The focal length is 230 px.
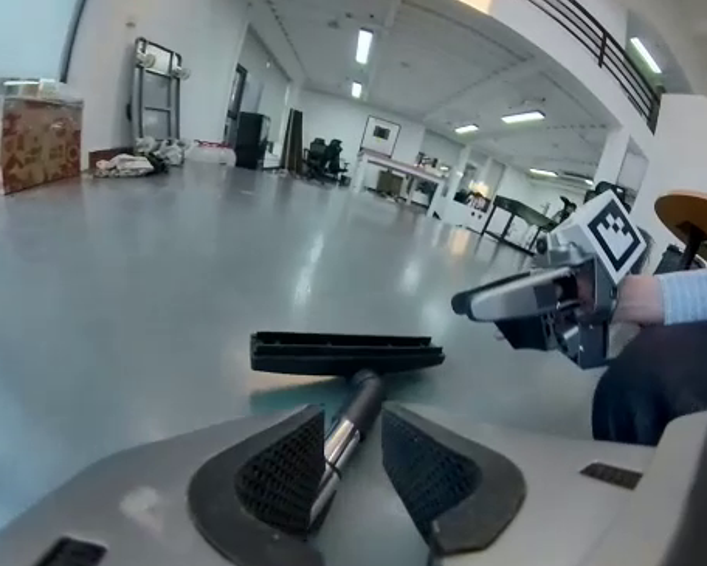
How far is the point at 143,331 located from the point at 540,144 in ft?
25.511

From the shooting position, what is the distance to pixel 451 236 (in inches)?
66.42

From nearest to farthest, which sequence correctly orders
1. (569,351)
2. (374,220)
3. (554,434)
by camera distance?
(569,351)
(554,434)
(374,220)

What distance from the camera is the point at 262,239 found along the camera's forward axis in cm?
65.9

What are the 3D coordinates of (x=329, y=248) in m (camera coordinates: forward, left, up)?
(0.732, 0.075, 0.108)

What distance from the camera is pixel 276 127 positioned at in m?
5.547

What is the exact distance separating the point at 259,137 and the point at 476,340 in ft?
13.185

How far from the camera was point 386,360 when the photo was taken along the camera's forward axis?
11.05 inches

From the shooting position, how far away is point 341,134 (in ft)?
21.475

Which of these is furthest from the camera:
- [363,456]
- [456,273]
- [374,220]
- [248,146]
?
[248,146]

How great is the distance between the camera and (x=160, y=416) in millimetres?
183

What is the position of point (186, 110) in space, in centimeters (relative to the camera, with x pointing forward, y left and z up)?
(192.1, 181.7, 190.3)

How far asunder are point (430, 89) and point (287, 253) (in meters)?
6.111

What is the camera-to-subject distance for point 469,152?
22.787ft

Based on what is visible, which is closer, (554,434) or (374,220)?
(554,434)

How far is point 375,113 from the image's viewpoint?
6.403 m

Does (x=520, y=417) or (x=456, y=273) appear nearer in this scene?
(x=520, y=417)

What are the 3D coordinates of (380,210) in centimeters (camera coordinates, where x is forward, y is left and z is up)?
(180.9, -21.5, 57.9)

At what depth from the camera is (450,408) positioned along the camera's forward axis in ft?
0.988

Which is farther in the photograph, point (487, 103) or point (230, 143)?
point (487, 103)

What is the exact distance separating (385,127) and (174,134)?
2398mm

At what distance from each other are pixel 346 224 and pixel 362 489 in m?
1.024

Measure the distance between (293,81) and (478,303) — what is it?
775.9cm
